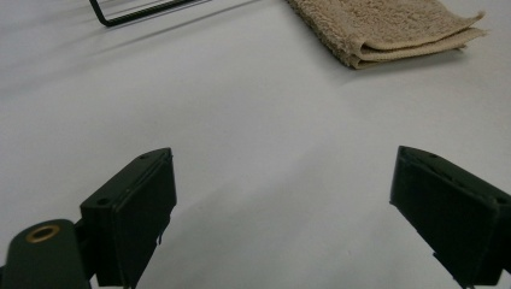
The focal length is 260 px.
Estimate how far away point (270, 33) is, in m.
0.209
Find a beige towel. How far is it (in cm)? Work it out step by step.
Position in the image: (373, 31)
Endpoints: (317, 34), (483, 34)
Apparent size = 483 - 317 = 166 px
Actual size ≈ 13.2 cm
Depth = focal length × actual size / apparent size = 260 × 13.2 / 166 = 20.7 cm
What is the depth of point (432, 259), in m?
0.123
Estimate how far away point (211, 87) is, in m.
0.171
